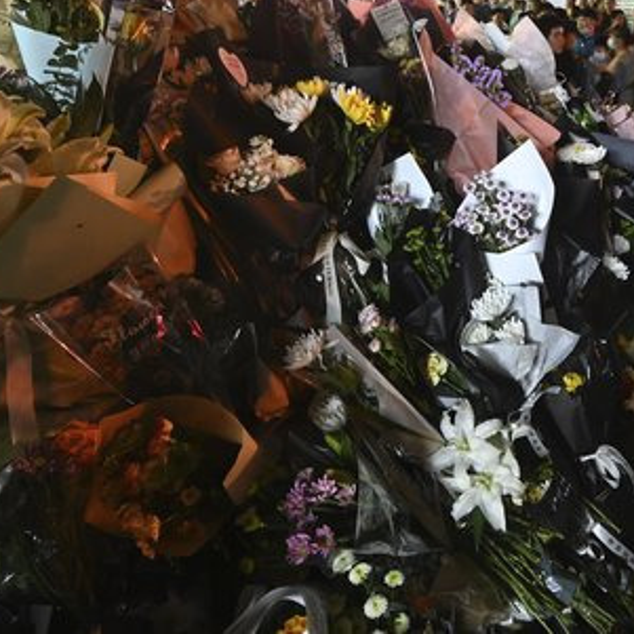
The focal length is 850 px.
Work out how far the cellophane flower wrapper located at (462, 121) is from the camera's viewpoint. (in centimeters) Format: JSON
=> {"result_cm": 183.8}
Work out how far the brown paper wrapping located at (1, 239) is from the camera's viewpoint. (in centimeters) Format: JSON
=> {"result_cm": 123.4}
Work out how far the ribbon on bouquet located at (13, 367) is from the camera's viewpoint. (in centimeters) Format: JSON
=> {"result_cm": 127.6}
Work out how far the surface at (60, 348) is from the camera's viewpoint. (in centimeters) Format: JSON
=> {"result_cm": 132.3}
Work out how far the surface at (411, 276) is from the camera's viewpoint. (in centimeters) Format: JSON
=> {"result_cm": 163.8}
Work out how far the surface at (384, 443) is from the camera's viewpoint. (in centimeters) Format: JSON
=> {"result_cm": 157.1}
